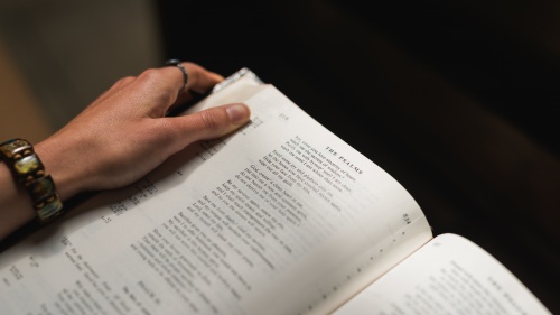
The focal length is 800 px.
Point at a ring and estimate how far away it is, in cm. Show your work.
Pixel: (182, 70)
Endpoints: (173, 59), (186, 85)
Size in pixels = sqrt((186 - 173)^2 + (85 - 59)^2) = 29 px
True size: about 2.0 cm
Distance from the camera = focal length * true size / size in pixels = 800 * 2.0 / 29 = 55.2 cm
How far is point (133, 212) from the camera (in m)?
0.48
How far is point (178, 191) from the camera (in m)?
0.49
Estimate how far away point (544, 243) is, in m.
0.56
